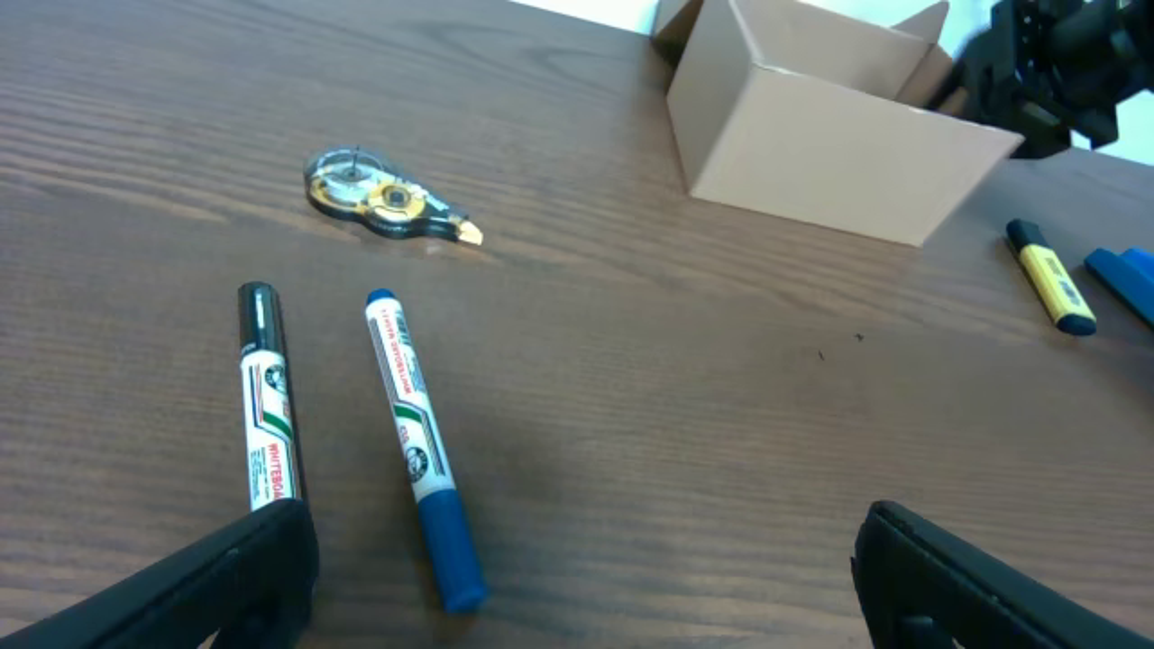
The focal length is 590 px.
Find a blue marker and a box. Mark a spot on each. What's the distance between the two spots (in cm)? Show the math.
Blue marker: pixel (462, 588), depth: about 19.0 cm
Box: pixel (812, 146), depth: about 36.8 cm
Difference across the image: about 27.1 cm
Depth difference = 36.8 - 19.0 = 17.8 cm
Straight-line distance = sqrt(difference across the image^2 + depth difference^2) = sqrt(27.1^2 + 17.8^2) = 32.4 cm
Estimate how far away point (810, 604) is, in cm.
23.3
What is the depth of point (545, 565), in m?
0.216
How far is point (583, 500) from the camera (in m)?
0.236
